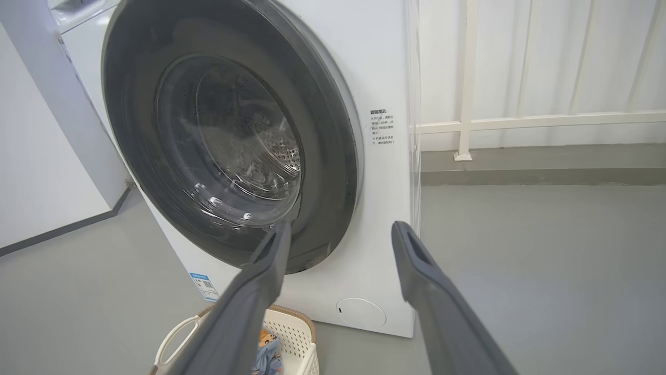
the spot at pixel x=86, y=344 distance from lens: 64.8 centimetres
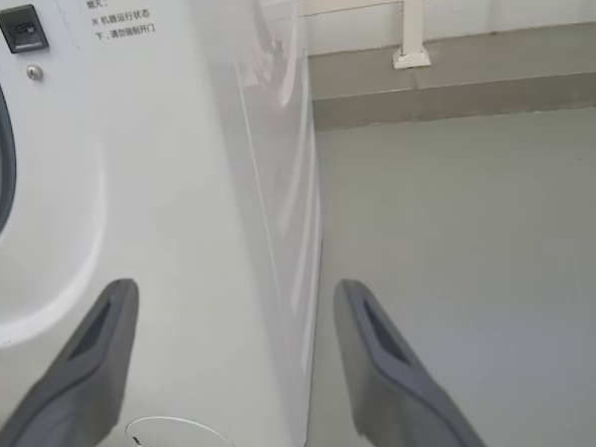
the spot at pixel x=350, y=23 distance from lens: 102.0 centimetres
